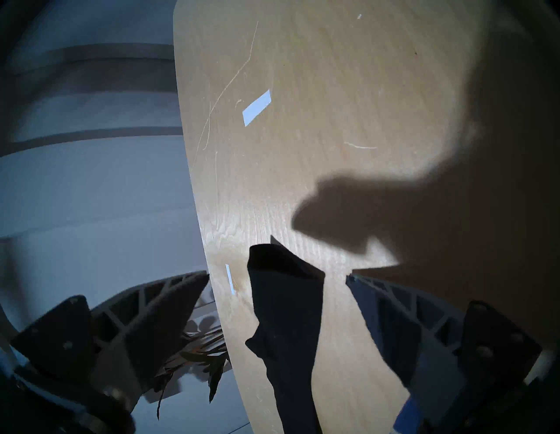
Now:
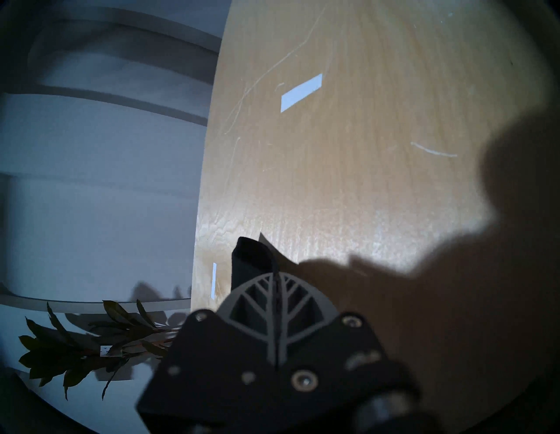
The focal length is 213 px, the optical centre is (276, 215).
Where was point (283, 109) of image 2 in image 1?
[246, 124]
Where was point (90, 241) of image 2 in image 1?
[104, 275]
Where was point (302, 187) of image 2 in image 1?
[278, 188]
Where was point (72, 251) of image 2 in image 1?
[90, 290]
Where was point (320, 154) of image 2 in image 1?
[284, 159]
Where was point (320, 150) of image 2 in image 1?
[283, 156]
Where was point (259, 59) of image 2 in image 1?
[214, 78]
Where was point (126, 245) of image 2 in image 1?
[139, 269]
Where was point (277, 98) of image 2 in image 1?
[239, 114]
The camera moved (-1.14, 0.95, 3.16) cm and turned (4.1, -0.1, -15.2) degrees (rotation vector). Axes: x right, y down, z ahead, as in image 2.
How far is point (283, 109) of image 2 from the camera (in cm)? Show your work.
In image 1: (246, 124)
Lens distortion: small
Without the rotation = (246, 124) rotated by (-4.1, 0.1, 15.2) degrees = (269, 137)
Shift in y = 137 - 109 = 28 px
Pixels from centre = 137 - 215 = -78 px
Depth = (focal length * move down - pixels from centre * move ahead) / shift = (213 * 0.95 - (-78) * 3.16) / 28 = (202.35 - (-246.48)) / 28 = 448.83 / 28 = 16.0 cm
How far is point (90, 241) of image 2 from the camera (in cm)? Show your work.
In image 1: (104, 275)
Lens distortion: too large to triangulate
Depth ~ 123.5 cm
